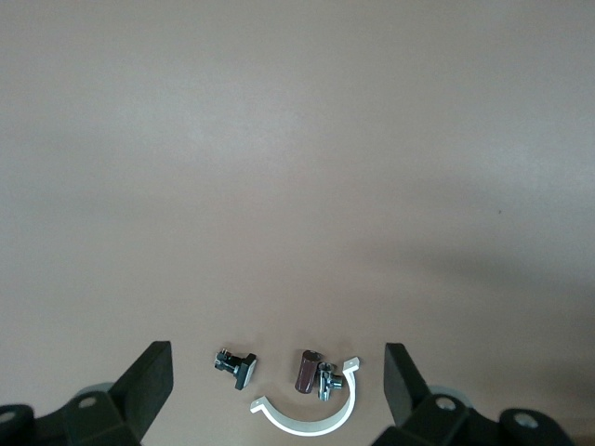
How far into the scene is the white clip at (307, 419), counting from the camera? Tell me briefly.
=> About 0.610 m.
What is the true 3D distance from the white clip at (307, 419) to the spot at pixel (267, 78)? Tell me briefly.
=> Just about 0.551 m.
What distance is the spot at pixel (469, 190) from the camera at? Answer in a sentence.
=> The camera is 0.507 m from the spot at pixel (469, 190).
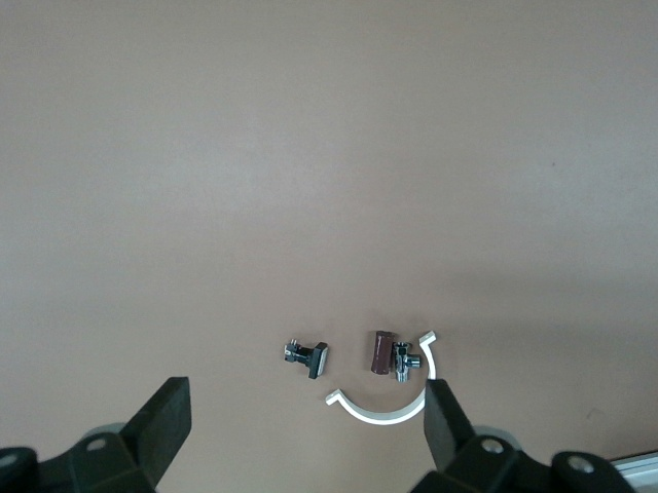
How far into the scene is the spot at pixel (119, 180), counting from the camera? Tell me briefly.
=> About 0.647 m.
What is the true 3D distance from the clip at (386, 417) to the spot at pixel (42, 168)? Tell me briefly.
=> Just about 0.693 m.
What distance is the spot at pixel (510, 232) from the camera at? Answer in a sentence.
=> The camera is 0.595 m from the spot at pixel (510, 232).
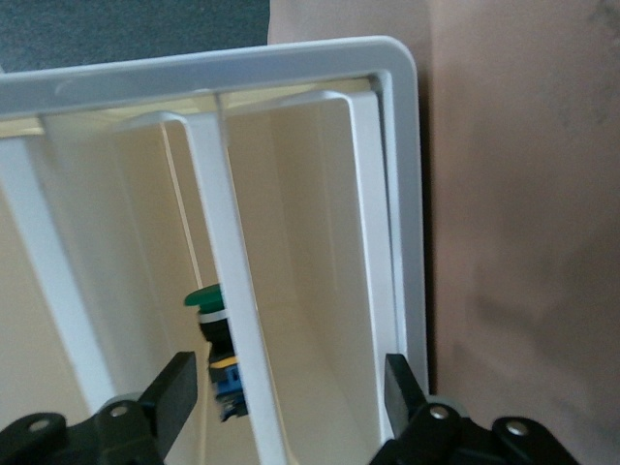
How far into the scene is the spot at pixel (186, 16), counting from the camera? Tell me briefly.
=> About 0.906 m.
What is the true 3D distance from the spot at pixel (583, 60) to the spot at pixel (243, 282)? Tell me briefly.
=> Just about 0.129 m.
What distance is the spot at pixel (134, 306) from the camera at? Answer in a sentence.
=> The camera is 0.206 m from the spot at pixel (134, 306).
